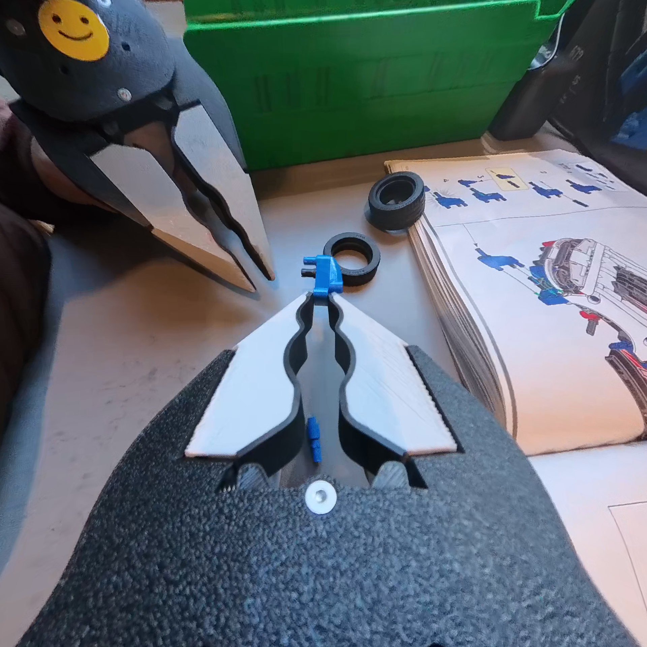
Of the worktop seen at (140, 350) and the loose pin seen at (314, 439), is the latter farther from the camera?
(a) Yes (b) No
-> (b) No
